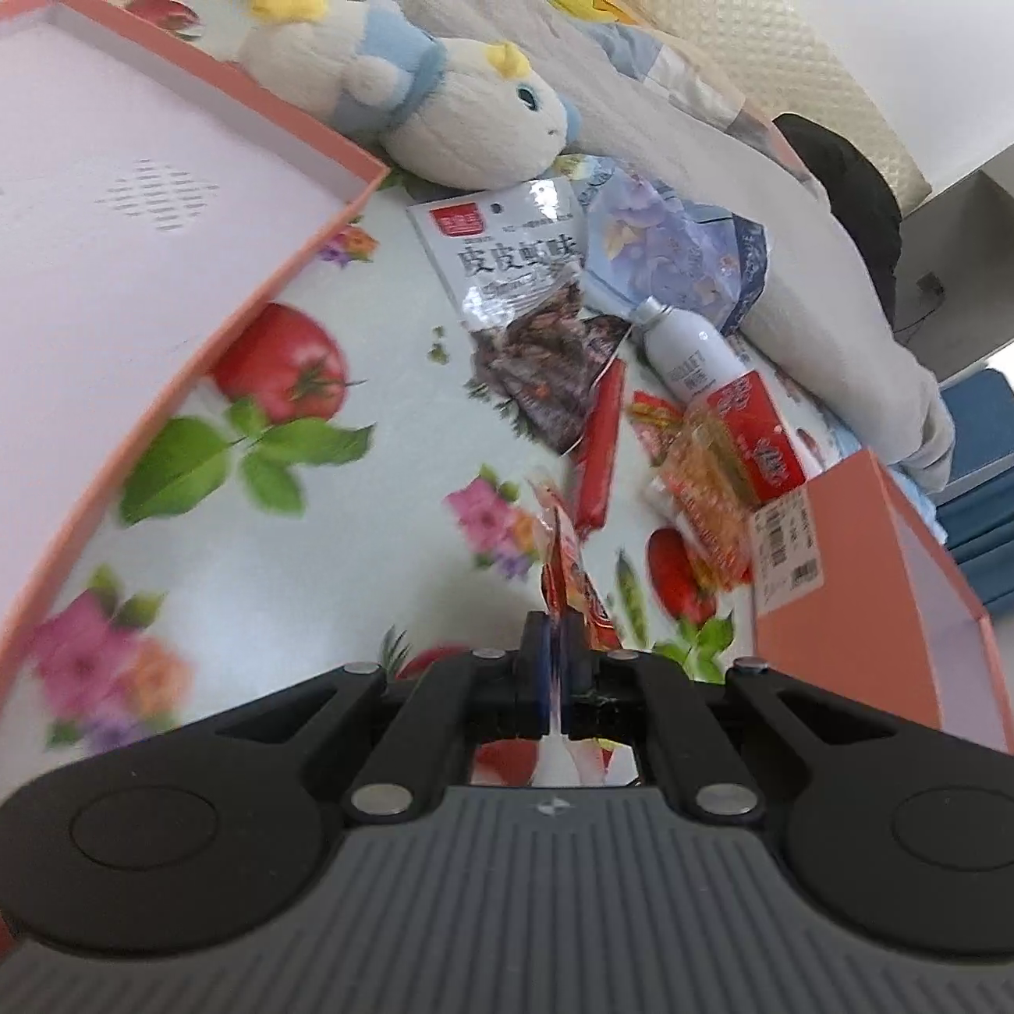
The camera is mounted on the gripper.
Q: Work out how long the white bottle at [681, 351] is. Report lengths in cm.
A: I'd say 8.6cm.
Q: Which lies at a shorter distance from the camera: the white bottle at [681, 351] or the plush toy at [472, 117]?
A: It's the plush toy.
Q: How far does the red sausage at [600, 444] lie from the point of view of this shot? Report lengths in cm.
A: I'd say 32.6cm.
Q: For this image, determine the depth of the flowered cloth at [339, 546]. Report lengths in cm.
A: The depth is 20.6cm.
